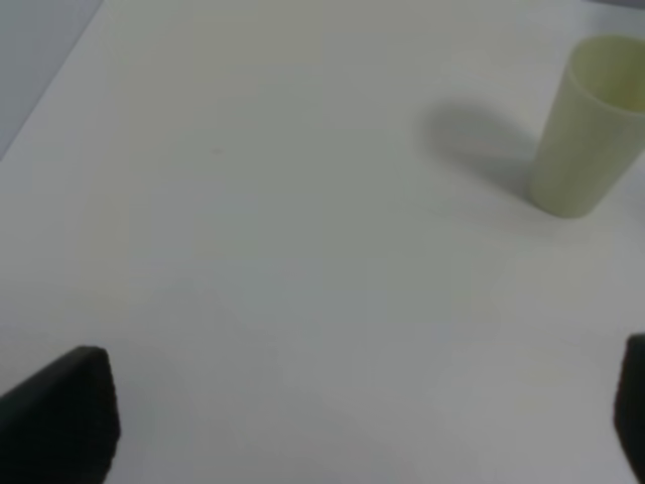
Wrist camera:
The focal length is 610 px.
how far the spot at pixel (128, 179) from the pale yellow-green tumbler at (591, 127)
Answer in cm. Number only. -> 32.5
Estimate the camera's range to the pale yellow-green tumbler at (591, 127). Answer in cm. Number only. -> 37.7
What's the 3D distance the spot at pixel (536, 127) to the spot at pixel (490, 324), in cm? Number only. -> 20.9
Is the spot at pixel (536, 127) more remote from the camera than the spot at pixel (209, 346)? Yes or no? -> yes
Find the distance between the spot at pixel (128, 179) and the camera. Answer in cm. Number only. -> 46.8
